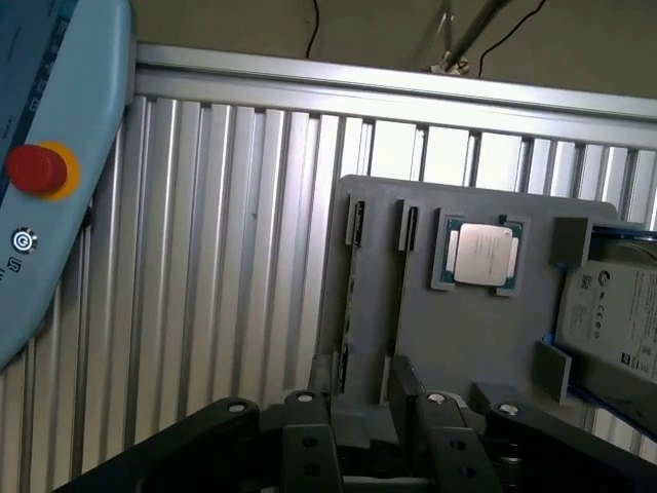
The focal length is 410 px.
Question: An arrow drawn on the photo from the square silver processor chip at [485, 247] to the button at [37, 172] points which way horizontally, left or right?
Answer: left

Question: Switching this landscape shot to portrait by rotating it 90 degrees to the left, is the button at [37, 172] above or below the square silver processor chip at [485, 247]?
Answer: below

